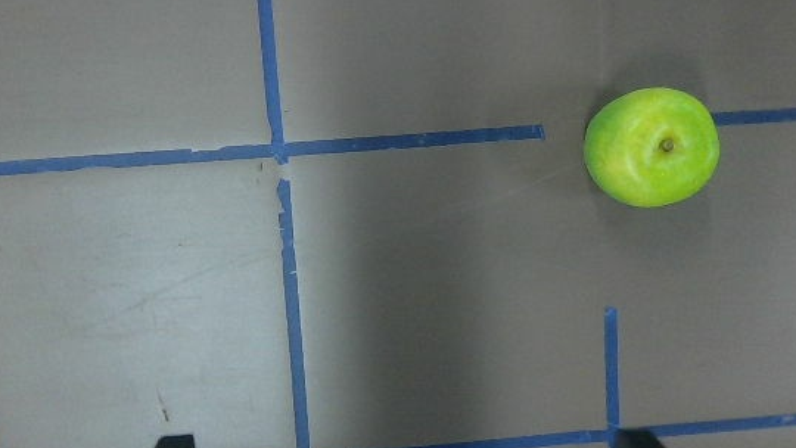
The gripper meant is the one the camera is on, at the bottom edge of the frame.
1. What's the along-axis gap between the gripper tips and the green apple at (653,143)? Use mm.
287 mm
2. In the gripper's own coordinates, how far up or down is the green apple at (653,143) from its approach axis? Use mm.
up by 63 mm
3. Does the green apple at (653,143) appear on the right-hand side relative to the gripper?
yes
